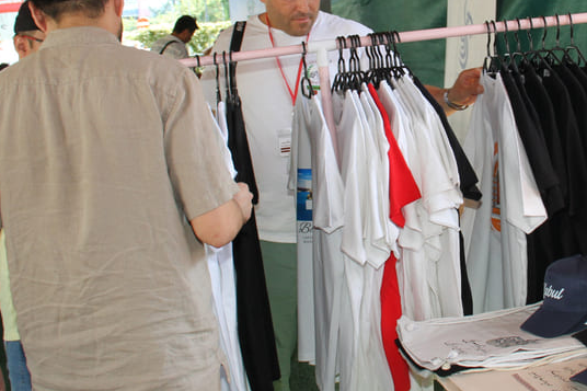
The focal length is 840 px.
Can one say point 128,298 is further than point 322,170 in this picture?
No

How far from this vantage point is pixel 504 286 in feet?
8.91

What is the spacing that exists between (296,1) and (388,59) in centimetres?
37

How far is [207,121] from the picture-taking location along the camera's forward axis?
5.77ft

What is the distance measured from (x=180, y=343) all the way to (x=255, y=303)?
32.7 inches

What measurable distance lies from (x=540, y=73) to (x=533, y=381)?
1199 millimetres

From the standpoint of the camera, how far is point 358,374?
2535mm

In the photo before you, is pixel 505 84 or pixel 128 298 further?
pixel 505 84

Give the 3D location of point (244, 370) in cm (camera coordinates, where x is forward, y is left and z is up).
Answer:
(269, 14, -53)

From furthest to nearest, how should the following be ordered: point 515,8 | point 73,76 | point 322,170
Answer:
point 515,8
point 322,170
point 73,76

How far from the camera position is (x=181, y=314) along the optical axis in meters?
1.77

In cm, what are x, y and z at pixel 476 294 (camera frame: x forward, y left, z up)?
(280, -62, -33)

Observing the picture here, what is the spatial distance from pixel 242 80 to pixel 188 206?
3.93 ft

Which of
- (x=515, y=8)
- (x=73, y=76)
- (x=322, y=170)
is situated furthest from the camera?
(x=515, y=8)

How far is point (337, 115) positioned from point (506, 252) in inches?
26.8

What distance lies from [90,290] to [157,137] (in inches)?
12.8

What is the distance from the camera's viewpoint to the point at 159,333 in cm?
175

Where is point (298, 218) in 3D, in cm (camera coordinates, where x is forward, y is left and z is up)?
(257, -2, -7)

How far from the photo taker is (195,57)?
8.94 ft

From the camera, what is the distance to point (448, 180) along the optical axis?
7.88ft

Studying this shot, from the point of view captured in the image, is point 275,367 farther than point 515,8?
No

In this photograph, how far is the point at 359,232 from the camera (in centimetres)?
239

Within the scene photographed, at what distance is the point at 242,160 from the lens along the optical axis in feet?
8.29
